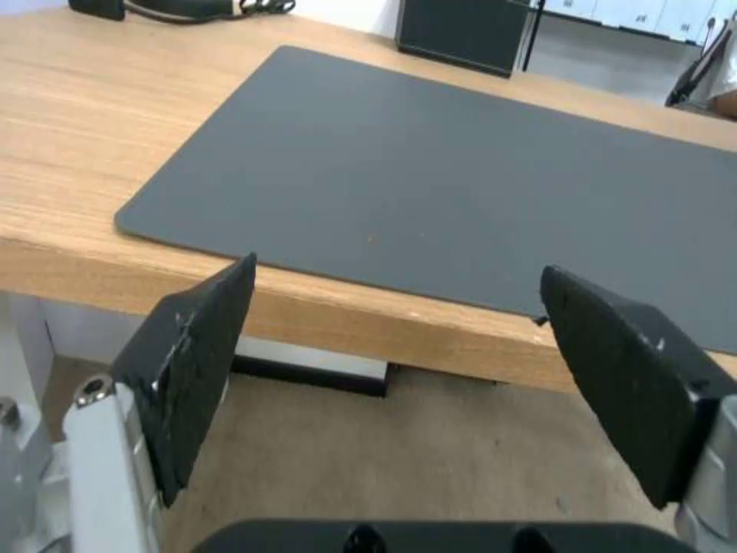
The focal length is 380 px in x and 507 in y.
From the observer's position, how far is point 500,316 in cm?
20.7

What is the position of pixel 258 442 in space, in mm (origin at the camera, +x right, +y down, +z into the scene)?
(-290, 328, 992)

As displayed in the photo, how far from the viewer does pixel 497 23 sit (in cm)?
61.3

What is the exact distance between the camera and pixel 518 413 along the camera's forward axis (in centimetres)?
119.6

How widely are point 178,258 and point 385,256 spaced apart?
111mm

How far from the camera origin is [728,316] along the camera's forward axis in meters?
0.24

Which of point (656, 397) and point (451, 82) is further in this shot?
point (451, 82)

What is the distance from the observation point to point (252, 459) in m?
0.96

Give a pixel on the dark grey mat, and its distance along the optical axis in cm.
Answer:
[461, 177], 30.8 cm

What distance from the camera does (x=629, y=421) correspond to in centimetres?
9.0

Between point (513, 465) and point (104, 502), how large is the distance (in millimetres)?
1166

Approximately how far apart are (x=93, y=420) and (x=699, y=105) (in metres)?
2.47

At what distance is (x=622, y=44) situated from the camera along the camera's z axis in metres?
2.65

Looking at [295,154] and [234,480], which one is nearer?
[295,154]

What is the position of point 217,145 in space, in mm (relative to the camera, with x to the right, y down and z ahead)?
(-108, -72, 269)

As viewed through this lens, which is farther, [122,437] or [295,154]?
[295,154]

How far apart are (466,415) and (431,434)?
136mm

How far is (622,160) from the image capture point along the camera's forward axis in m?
0.42
